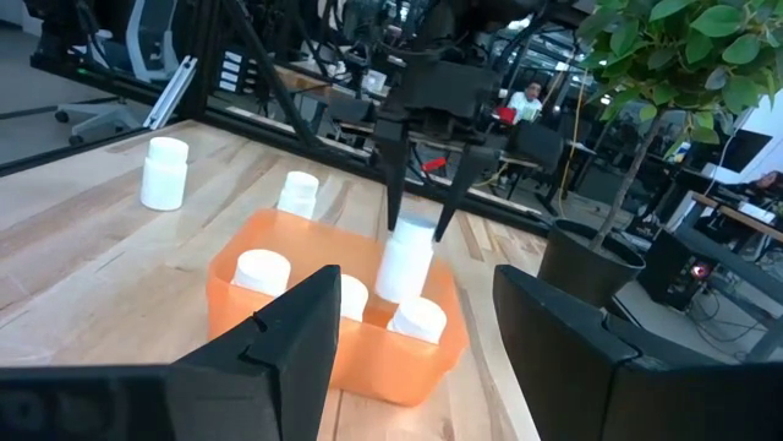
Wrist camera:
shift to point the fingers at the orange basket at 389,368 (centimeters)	left: 1.1; down: 13.8
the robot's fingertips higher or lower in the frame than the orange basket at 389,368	higher
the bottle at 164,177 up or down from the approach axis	down
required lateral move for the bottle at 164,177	left
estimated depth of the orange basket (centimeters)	27.8
